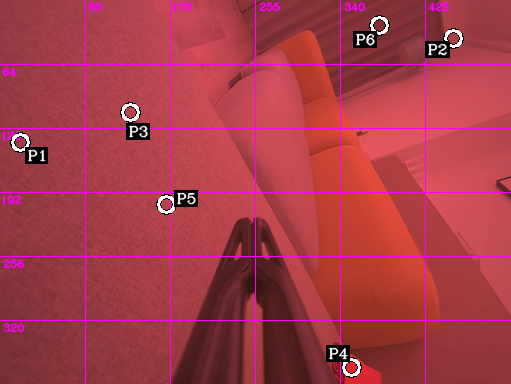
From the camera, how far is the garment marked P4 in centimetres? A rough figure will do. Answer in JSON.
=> {"estimate_cm": 48}
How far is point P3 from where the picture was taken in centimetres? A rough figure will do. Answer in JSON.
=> {"estimate_cm": 21}
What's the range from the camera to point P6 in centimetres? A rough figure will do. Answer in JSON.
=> {"estimate_cm": 317}
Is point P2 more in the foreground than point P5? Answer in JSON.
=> {"estimate": false}
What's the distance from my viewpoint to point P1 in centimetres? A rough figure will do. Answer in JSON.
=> {"estimate_cm": 13}
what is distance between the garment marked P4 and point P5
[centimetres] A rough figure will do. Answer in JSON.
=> {"estimate_cm": 49}
